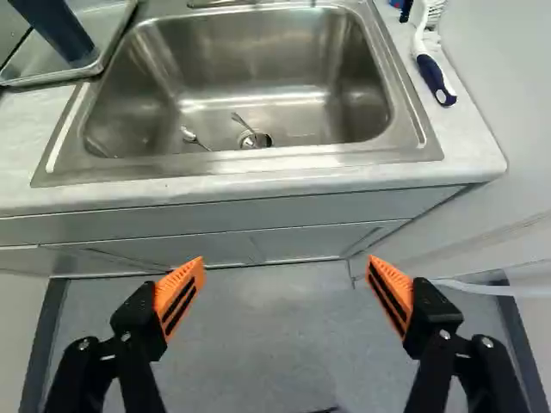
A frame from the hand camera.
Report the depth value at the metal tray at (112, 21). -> 463 mm
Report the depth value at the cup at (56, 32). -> 368 mm
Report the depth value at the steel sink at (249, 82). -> 619 mm
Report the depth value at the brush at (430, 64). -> 350 mm
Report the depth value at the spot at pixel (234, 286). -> 1085 mm
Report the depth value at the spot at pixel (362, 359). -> 967 mm
